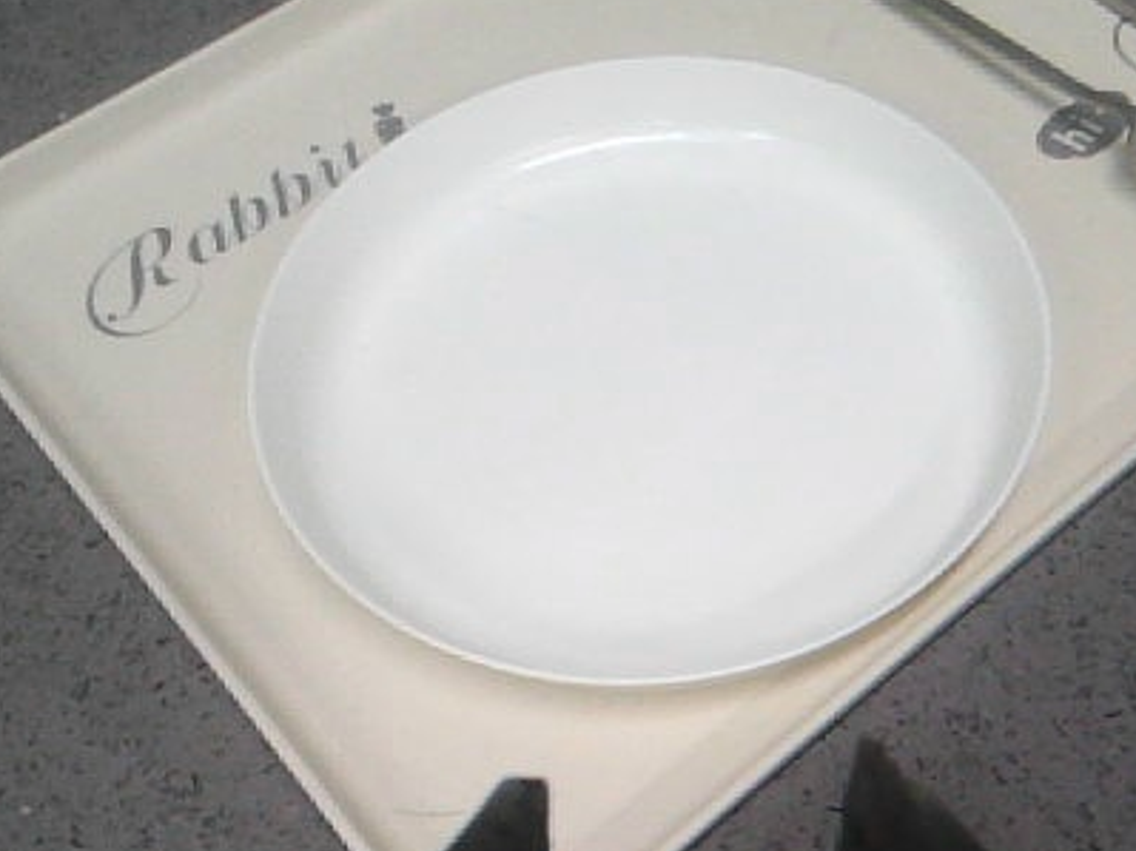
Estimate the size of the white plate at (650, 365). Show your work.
Physical size ~ 18.2 cm
Edges: (251, 371), (1046, 371)
Size in pixels = 1046 - 251 = 795 px
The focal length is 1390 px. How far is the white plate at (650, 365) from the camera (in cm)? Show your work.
Distance from the camera = focal length * physical size / size in pixels = 1390 * 18.2 / 795 = 31.8 cm
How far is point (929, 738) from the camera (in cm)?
29.0
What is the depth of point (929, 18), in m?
0.404
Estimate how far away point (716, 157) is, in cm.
37.2
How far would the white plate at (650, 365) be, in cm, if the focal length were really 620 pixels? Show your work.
Distance from the camera = focal length * physical size / size in pixels = 620 * 18.2 / 795 = 14.2 cm
